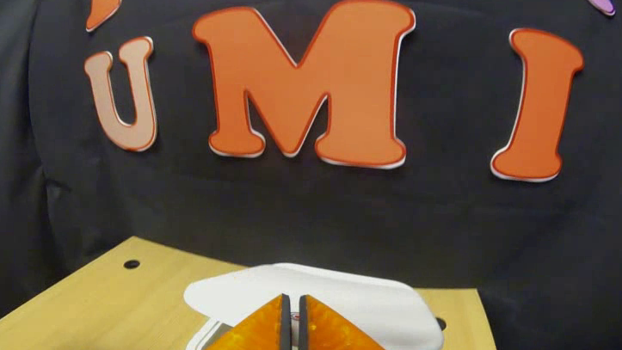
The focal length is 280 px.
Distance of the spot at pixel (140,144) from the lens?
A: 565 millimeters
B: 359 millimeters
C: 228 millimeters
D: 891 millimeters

A

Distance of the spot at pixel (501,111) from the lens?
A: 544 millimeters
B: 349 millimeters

B

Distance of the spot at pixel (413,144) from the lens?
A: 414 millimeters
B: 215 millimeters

A

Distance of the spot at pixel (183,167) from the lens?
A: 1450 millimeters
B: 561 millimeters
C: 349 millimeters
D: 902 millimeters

B

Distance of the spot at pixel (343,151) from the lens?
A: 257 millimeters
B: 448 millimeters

B

